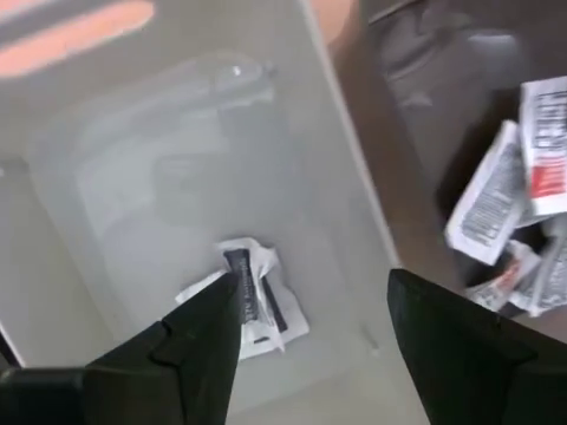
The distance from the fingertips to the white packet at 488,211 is 0.11 metres.
